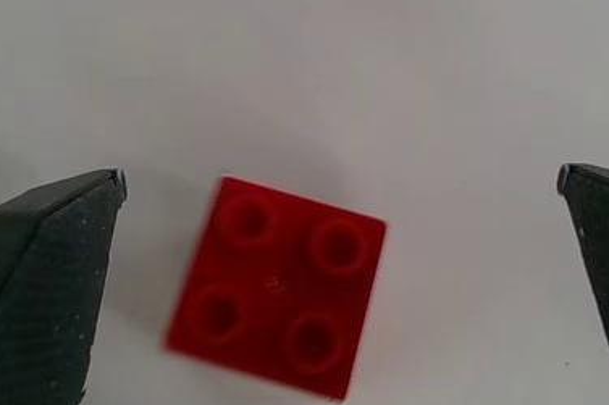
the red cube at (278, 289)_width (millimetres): 32
